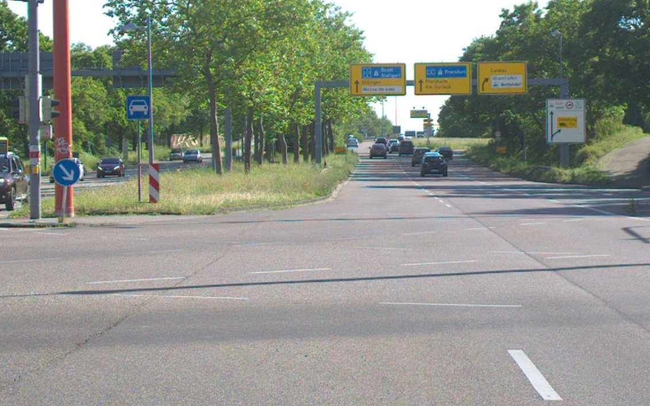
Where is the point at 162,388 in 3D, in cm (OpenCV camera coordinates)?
(-106, 120, 1291)

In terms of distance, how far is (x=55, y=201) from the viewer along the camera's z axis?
46.7 meters

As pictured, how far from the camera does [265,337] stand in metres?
16.7

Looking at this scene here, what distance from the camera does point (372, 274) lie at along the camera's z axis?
25205mm

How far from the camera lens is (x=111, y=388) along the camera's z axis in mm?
13199

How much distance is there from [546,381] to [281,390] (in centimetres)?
188

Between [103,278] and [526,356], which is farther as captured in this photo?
[103,278]

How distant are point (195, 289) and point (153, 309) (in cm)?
275

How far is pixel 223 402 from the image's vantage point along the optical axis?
41.0 feet

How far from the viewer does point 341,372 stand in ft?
46.5

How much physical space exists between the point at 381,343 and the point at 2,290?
703 centimetres

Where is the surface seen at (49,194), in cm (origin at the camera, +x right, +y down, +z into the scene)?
(-648, -21, 4661)

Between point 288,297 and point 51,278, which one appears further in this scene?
point 51,278

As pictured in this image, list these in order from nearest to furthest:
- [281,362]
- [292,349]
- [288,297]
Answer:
[281,362]
[292,349]
[288,297]

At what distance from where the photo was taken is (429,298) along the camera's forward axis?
21143 millimetres

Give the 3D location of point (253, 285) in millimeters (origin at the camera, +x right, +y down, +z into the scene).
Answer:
(-835, 950, 23090)

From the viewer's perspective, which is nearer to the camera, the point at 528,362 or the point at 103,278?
the point at 528,362

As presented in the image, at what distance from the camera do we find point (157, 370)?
46.4ft

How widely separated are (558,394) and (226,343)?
3.95m

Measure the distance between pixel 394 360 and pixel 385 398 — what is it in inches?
89.1

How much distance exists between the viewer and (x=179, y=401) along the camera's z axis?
12.5 m

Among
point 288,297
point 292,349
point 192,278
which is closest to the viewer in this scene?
point 292,349

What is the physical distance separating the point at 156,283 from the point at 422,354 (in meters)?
8.32
